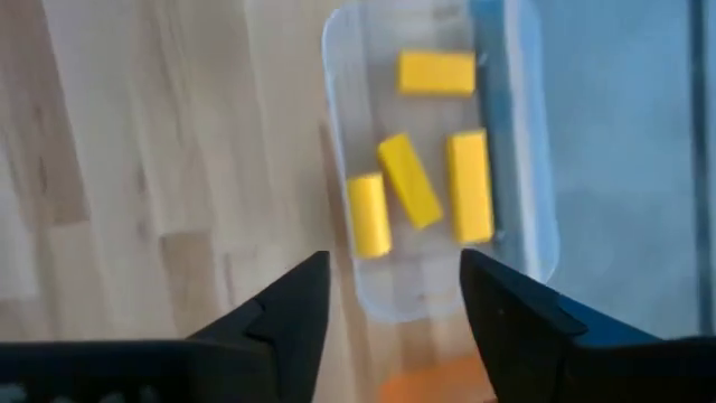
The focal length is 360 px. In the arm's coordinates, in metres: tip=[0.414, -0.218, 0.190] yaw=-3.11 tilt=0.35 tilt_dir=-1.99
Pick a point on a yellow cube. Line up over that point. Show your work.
Yellow cube: pixel (436, 73)
Where the gripper would land: (339, 214)
Error right in the image: about 0.074 m
Error up in the image: about 0.113 m
Image right, in the arm's axes = (cos(yaw), sin(yaw)) = (cos(-3.11), sin(-3.11)) = (-1.000, -0.032)
Image up, in the arm's axes = (-sin(yaw), cos(yaw)) = (0.032, -1.000)
Move = error right * image right + error up * image up = 0.074 * (-1.000, -0.032) + 0.113 * (0.032, -1.000) = (-0.070, -0.115) m
New position = tip + move = (0.414, -0.218) + (-0.070, -0.115) = (0.344, -0.333) m
Distance to move = sqrt((-0.070)^2 + (-0.115)^2) = 0.135 m
Lined up before the move (within 0.02 m)? 0.135 >= 0.02, so no
